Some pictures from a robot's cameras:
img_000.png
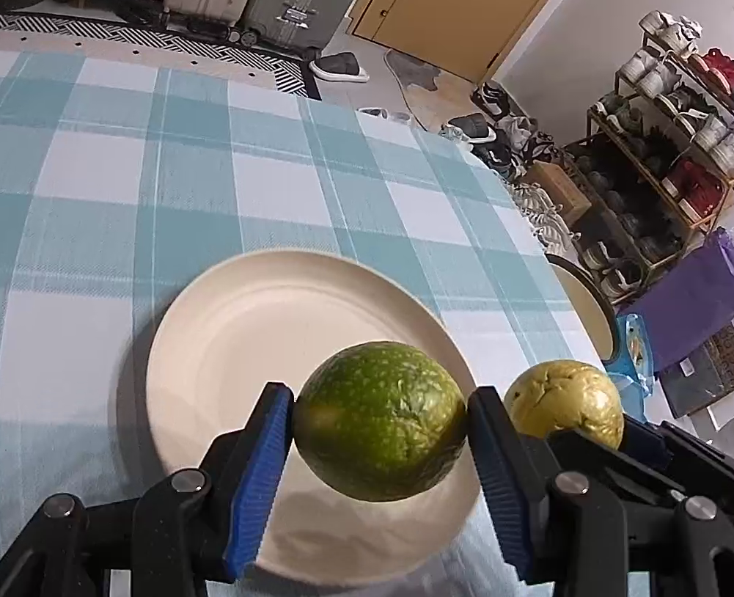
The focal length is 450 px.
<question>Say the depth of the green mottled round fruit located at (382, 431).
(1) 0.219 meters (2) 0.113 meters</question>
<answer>2</answer>
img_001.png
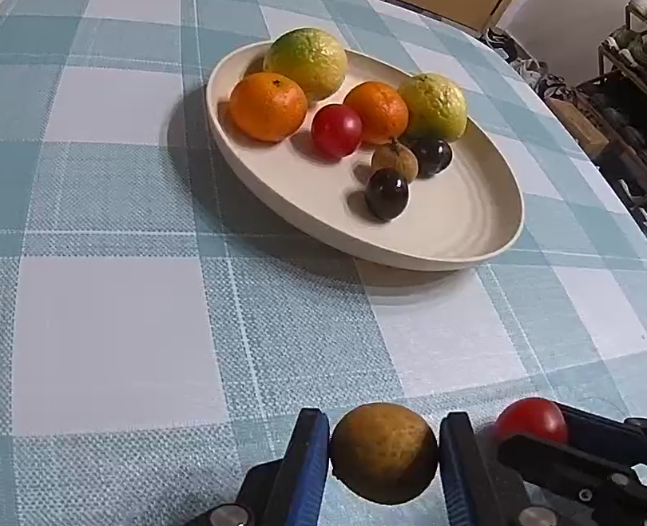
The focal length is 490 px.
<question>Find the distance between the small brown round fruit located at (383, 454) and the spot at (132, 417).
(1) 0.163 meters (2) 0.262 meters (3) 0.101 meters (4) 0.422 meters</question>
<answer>3</answer>
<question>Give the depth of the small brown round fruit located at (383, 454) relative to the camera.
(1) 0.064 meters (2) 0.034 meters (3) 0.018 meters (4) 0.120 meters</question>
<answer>4</answer>
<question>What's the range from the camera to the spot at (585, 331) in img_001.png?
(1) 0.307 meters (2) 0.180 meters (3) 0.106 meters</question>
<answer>1</answer>
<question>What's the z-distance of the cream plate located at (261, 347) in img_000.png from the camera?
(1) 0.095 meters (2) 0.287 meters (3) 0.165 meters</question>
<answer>2</answer>
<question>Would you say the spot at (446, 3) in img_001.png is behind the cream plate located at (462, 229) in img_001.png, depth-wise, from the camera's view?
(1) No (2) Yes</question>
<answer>2</answer>
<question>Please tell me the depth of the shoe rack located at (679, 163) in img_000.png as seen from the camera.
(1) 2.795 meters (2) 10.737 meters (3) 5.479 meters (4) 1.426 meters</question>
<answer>4</answer>
